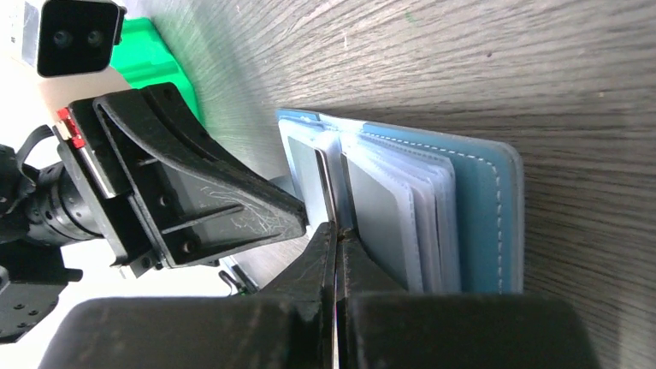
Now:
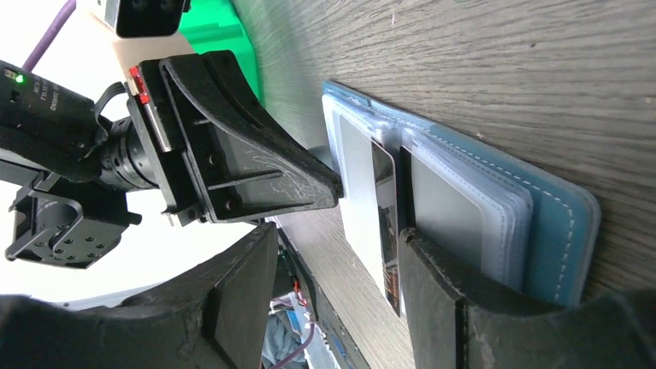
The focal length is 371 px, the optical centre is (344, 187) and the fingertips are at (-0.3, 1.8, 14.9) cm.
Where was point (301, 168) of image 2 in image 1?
[263, 199]
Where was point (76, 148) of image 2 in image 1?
out of view
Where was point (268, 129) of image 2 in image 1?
[223, 162]
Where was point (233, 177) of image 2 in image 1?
[189, 217]
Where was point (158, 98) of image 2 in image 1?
[95, 141]
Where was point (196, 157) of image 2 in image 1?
[145, 200]
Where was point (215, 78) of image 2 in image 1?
[158, 113]
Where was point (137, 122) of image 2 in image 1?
[71, 168]
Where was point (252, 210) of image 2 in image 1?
[214, 249]
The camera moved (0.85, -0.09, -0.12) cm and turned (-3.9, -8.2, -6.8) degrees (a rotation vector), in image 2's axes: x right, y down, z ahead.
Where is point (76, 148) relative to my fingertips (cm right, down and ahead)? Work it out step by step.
Match in image 1: out of view, so can't triangulate
Depth by eye ~ 23.7 cm
Right of the camera ~ -17.3 cm
Down from the camera ~ -2.6 cm
From the fingertips = (right, down, depth) - fingertips = (-17.3, -2.6, 23.7) - (-0.3, 1.8, 14.9) = (-17.0, -4.4, 8.8) cm
Would closing now pinch that exact spot? no
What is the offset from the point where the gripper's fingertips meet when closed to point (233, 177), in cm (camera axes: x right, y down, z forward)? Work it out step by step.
Match in image 1: (189, 217)
Lens distortion: small, but the parallax is too slight for a reliable depth
Depth by eye ~ 22.3 cm
Right of the camera = (x - centre x) * depth / focal length = (233 - 344) * 22.3 / 371 = -6.7 cm
Down from the camera = (y - centre y) * depth / focal length = (177 - 187) * 22.3 / 371 = -0.6 cm
From the fingertips = (right, down, depth) - fingertips = (-6.7, -0.6, 22.3) - (-0.3, 1.8, 14.9) = (-6.4, -2.4, 7.4) cm
Would closing now pinch that exact spot? no
